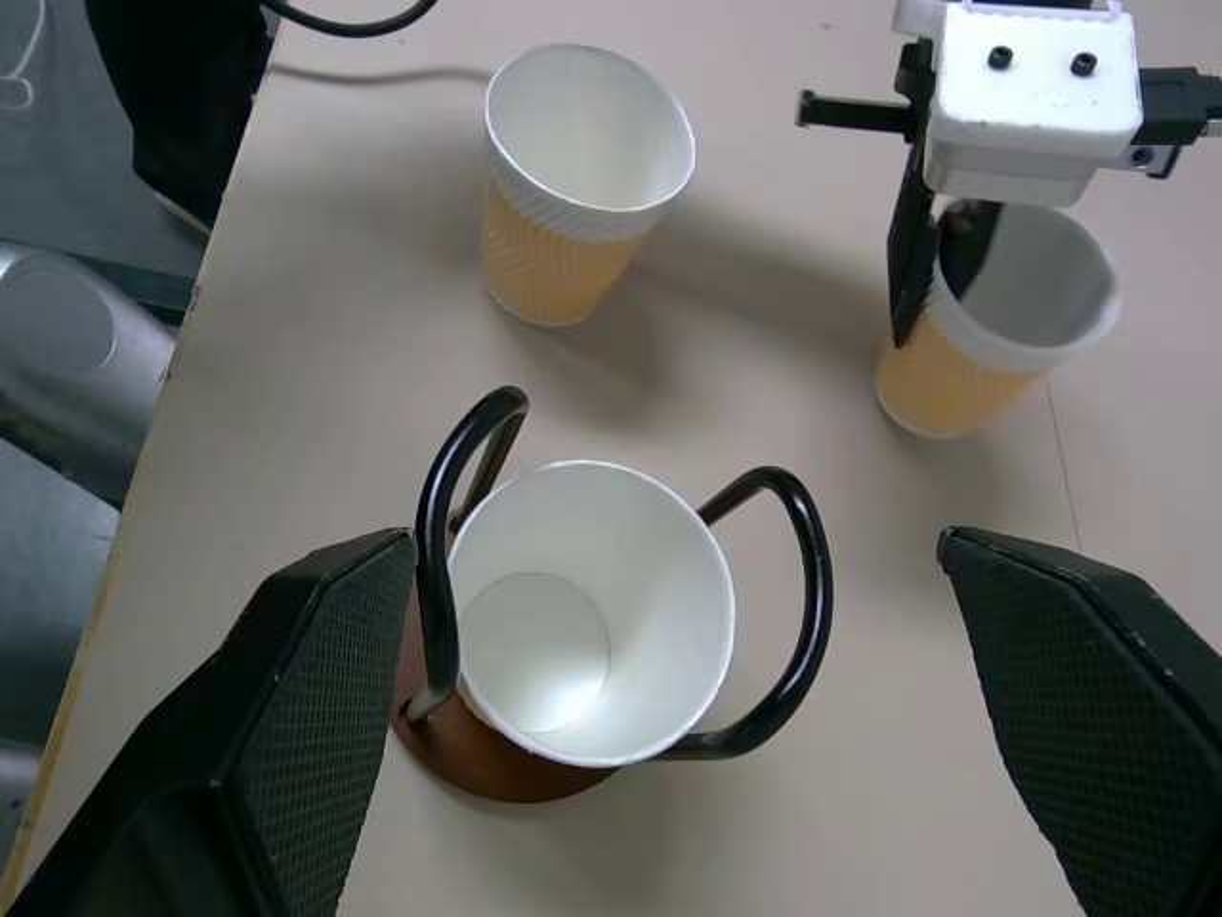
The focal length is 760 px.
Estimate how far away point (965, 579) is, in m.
0.099
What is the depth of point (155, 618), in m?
0.239
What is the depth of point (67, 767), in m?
0.219
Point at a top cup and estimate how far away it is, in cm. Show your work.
Position in the image: (592, 144)
Edges: (587, 314), (591, 49)
Size in the image = √((591 − 587)² + (314 − 49)²) = 265 px
Actual size ≈ 9.8 cm
Distance = focal length × actual size / size in the image = 760 × 9.8 / 265 = 28.1 cm
